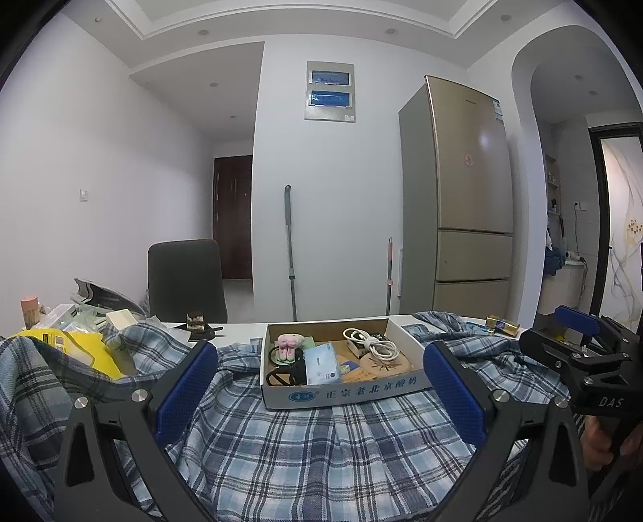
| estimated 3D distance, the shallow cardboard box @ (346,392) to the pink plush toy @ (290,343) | 5.3 inches |
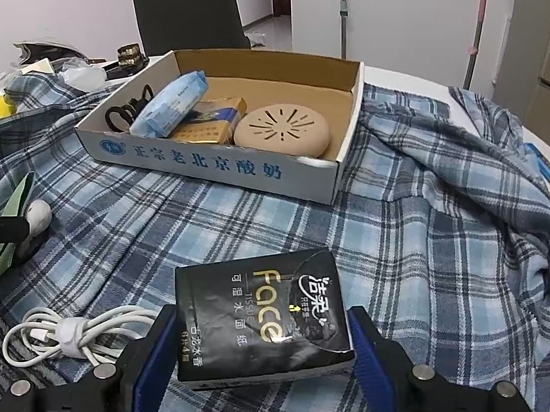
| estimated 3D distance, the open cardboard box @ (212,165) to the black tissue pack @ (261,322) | 5.6 inches |
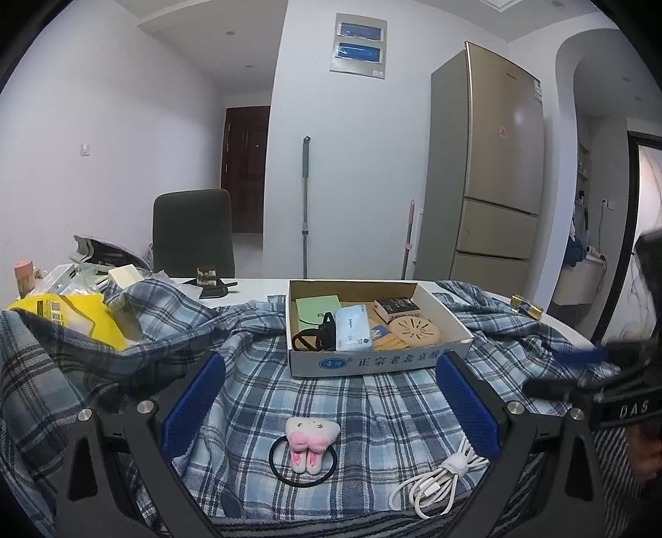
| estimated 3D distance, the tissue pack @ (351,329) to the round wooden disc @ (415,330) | 4.6 inches |
